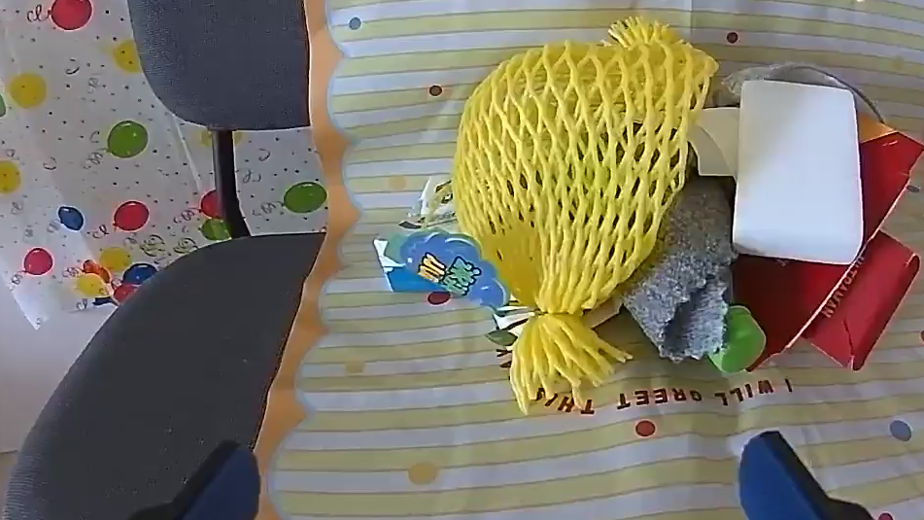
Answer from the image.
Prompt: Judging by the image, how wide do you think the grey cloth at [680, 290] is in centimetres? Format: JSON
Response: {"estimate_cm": 4.2}

